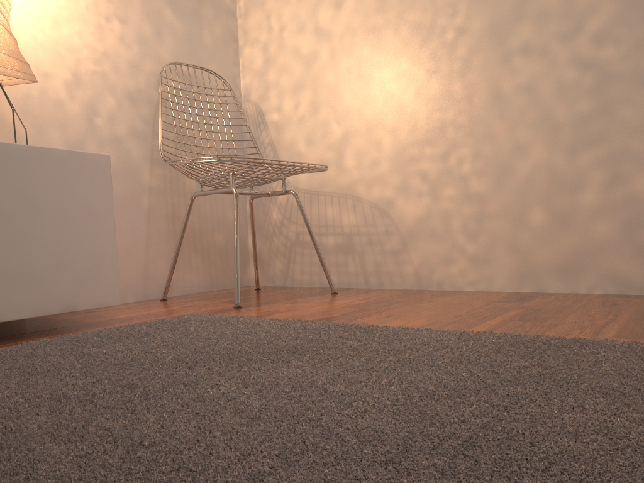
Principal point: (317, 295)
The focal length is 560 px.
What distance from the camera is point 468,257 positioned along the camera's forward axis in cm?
198

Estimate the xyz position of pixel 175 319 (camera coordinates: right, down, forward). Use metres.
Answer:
(-0.35, 0.06, 1.37)

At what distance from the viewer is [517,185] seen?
186cm

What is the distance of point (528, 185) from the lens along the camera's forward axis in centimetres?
184

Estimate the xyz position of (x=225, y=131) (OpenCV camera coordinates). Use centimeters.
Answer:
(-37, -66, 222)

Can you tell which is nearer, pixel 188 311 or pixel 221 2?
pixel 188 311

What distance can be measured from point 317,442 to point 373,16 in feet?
6.53

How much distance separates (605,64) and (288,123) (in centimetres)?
120

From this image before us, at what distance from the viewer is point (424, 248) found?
6.80ft

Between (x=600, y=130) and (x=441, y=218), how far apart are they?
0.57 meters

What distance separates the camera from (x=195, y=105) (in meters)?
2.14

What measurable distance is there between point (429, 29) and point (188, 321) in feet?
4.55

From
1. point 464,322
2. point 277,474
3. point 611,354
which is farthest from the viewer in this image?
point 464,322

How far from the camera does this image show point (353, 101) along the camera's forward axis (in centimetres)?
217

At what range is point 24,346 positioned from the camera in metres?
1.07

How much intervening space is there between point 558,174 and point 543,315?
0.65m

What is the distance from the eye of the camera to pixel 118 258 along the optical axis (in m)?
1.98

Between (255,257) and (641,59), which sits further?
(255,257)

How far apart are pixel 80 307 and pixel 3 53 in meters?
0.66

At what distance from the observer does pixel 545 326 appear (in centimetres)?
120

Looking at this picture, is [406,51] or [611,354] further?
[406,51]

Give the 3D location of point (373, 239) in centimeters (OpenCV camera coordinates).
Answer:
(22, -22, 219)

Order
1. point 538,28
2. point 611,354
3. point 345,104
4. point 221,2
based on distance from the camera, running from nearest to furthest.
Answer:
point 611,354, point 538,28, point 345,104, point 221,2
